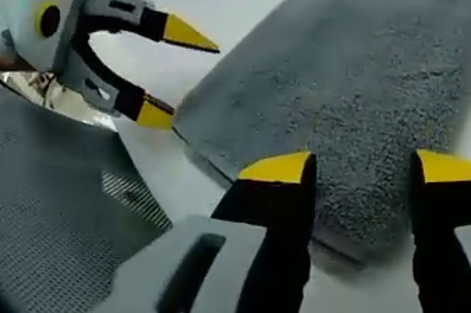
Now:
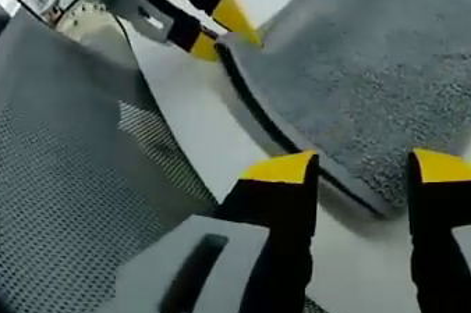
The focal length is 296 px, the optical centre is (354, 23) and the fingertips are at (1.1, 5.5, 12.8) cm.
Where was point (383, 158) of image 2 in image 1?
[347, 199]
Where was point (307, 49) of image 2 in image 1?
[262, 92]
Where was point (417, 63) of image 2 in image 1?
[375, 90]
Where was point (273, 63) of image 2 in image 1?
[230, 113]
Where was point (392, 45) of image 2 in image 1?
[348, 74]
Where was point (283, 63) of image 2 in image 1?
[240, 111]
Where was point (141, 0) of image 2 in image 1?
[87, 72]
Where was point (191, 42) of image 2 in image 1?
[137, 112]
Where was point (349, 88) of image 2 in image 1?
[307, 128]
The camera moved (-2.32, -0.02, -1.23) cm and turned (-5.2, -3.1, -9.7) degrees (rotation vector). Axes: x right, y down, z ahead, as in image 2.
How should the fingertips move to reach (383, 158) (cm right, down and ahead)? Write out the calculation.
Match in image 1: (347, 199)
Lens distortion: too large to triangulate
Depth ≈ 13.6 cm
Right of the camera ≈ 1.5 cm
Down from the camera ≈ 6.7 cm
Offset = (right, down, depth) - fingertips = (1.5, 6.7, 13.6) - (1.1, 5.5, 12.8) = (0.4, 1.2, 0.8) cm
Between the fingers? maybe
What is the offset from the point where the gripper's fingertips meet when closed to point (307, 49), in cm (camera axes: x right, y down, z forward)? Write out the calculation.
Match in image 1: (262, 92)
Lens distortion: too large to triangulate
Depth ≈ 20.8 cm
Right of the camera = (x - centre x) × depth / focal length = (307 - 354) × 20.8 / 296 = -3.3 cm
Down from the camera = (y - centre y) × depth / focal length = (49 - 23) × 20.8 / 296 = 1.8 cm
Offset = (right, down, depth) - fingertips = (-3.3, 1.8, 20.8) - (1.1, 5.5, 12.8) = (-4.4, -3.7, 8.0) cm
Between the fingers? no
